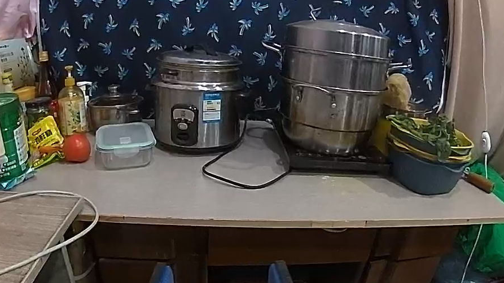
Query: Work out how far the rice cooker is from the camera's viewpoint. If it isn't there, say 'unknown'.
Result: 85.3 centimetres
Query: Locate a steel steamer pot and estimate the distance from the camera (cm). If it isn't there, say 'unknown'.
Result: (337, 84), 74.5 centimetres
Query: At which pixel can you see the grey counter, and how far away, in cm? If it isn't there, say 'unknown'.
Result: (274, 198), 71.6 centimetres
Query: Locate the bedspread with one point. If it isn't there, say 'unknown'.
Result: unknown
